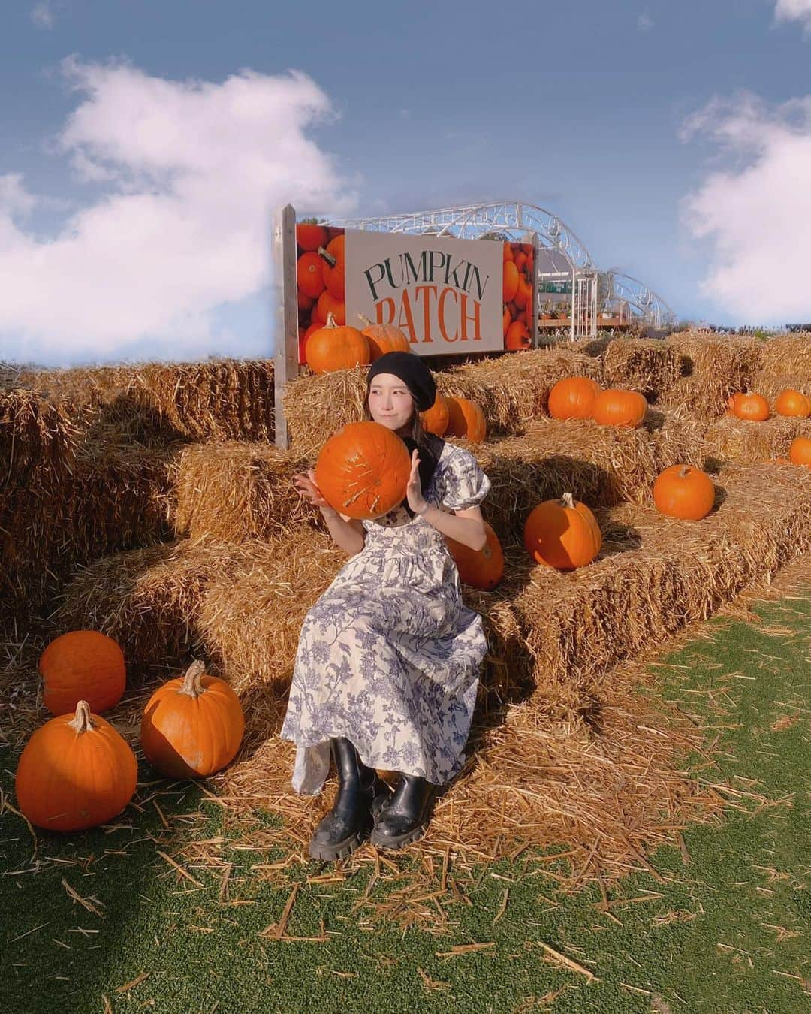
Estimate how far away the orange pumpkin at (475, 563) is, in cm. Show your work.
Edge pixels: (447, 540), (498, 585)
Physical size ≈ 33.8 cm
Size in the image = √((498 − 447)² + (585 − 540)²) = 68 px
Focal length ≈ 820 px
Depth = focal length × physical size ÷ size in the image = 820 × 33.8 ÷ 68 = 407.6 cm
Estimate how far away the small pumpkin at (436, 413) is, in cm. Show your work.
Edge pixels: (438, 392), (438, 436)
Physical size ≈ 28.9 cm
Size in the image = 436 − 392 = 44 px
Depth = focal length × physical size ÷ size in the image = 820 × 28.9 ÷ 44 = 538.6 cm
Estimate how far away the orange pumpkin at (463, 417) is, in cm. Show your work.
Edge pixels: (465, 398), (466, 440)
Physical size ≈ 28.9 cm
Size in the image = √((466 − 465)² + (440 − 398)²) = 42 px
Depth = focal length × physical size ÷ size in the image = 820 × 28.9 ÷ 42 = 564.2 cm
